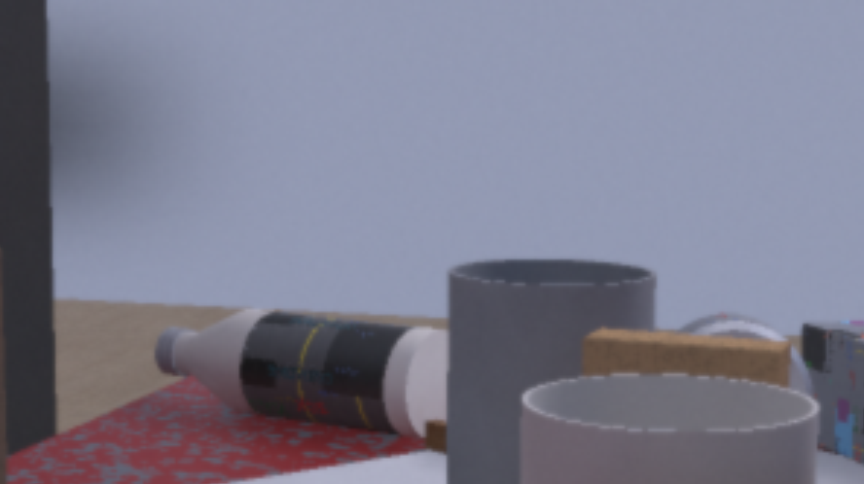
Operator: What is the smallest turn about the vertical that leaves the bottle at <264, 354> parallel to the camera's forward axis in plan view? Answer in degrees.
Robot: 57
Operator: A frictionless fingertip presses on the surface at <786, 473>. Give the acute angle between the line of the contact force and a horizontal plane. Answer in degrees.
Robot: 0
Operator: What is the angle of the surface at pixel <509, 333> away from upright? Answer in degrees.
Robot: 0
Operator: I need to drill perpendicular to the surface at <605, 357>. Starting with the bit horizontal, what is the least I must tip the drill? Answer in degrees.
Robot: 0
